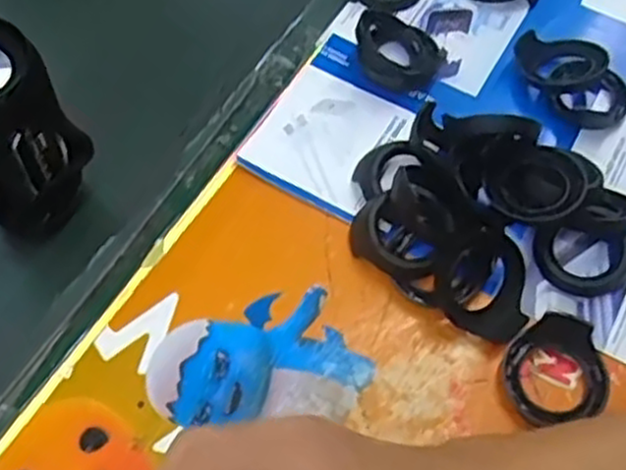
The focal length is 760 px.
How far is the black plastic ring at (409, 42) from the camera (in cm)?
56.7
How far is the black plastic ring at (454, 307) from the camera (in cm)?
47.4
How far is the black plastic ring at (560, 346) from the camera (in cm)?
45.0
